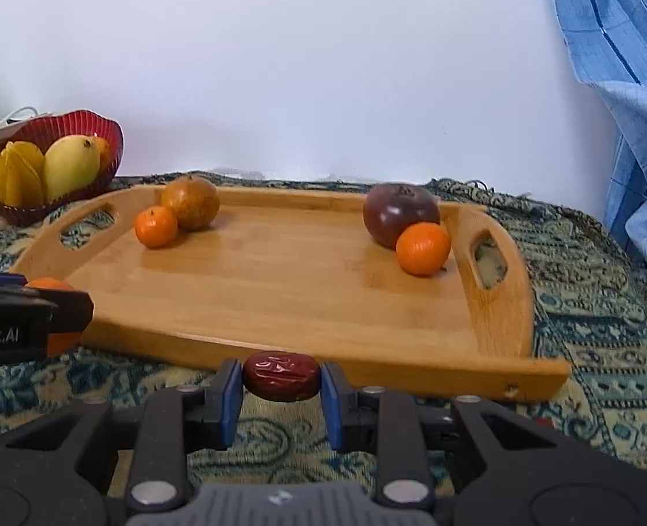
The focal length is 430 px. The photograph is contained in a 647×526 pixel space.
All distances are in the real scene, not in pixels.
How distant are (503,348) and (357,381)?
3.24 inches

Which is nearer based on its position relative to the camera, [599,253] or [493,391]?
[493,391]

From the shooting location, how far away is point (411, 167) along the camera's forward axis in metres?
0.657

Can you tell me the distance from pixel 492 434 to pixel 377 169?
2.031ft

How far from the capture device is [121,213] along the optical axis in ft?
1.256

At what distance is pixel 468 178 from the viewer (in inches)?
25.71

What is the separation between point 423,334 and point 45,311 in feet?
0.656

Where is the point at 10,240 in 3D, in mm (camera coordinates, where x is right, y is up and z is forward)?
(-346, 26, 389)

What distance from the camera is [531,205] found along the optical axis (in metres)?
0.482

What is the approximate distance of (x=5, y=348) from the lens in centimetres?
9.4

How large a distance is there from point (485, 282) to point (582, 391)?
12.5 cm

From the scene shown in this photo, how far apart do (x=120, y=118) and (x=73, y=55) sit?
16.0 cm

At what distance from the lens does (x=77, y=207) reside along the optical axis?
34.0 cm

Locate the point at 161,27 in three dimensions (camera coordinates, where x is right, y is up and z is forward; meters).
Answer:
(-0.256, 0.387, 0.595)

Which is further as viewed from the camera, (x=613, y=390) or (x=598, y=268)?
(x=598, y=268)

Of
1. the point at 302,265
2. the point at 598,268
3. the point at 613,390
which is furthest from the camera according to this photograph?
the point at 598,268

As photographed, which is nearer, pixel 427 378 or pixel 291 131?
pixel 427 378

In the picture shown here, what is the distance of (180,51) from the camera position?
61.2 cm

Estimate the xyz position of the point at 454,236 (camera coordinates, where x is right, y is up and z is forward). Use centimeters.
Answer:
(11.7, 2.3, 37.2)

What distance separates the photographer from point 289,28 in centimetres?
58.5

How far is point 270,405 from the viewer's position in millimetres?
203

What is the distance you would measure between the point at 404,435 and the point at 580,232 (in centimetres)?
45.2

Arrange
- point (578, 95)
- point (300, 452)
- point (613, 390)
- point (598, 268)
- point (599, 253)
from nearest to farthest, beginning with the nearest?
point (300, 452) → point (613, 390) → point (598, 268) → point (599, 253) → point (578, 95)
